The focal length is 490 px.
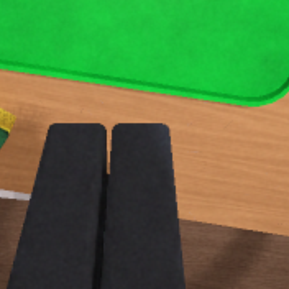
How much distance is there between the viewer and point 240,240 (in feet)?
5.078

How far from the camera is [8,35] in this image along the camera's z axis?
373 millimetres

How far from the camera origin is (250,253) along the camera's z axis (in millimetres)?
1581

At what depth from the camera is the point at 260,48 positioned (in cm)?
37.9

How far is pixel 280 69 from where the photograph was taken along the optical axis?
15.33 inches
